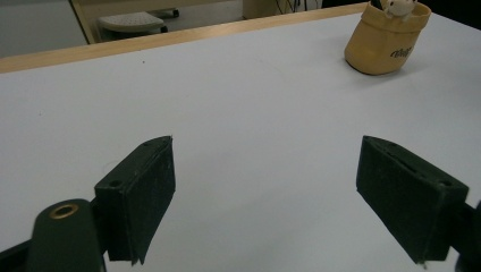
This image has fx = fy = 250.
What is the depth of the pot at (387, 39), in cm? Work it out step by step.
Actual size ≈ 7.7 cm
Edges: (359, 22), (413, 49)
Size in the image = √((413 - 359)² + (49 - 22)²) = 60 px
Distance = focal length × actual size / size in the image = 250 × 7.7 / 60 = 32.1 cm
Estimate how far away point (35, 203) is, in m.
0.189
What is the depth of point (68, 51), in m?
0.399
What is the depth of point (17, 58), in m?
0.378
